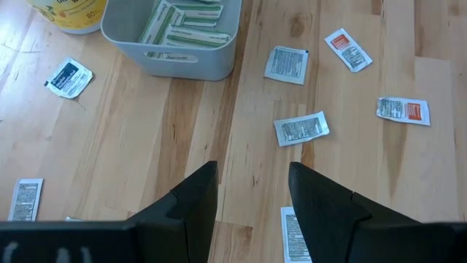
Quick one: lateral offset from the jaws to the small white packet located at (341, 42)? Right: 130 millimetres.
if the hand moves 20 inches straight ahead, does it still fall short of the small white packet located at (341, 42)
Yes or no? No.
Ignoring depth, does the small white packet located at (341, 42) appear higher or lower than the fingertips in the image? Higher.
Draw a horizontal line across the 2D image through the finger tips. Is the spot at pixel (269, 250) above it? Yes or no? No.
